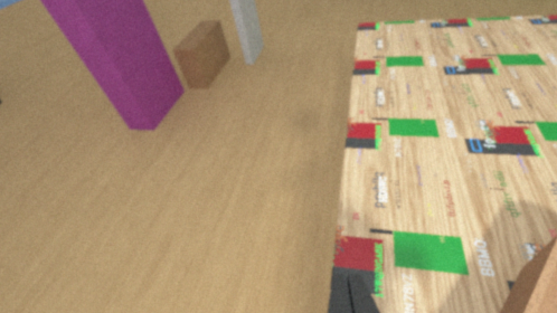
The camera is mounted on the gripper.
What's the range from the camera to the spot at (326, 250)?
It's about 909mm away.

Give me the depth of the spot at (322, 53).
It's 1872mm away.

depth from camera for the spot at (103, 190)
About 1282mm.

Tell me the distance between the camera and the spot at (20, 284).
1020mm or so.

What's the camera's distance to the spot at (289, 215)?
1031mm, roughly.

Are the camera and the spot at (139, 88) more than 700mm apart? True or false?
True

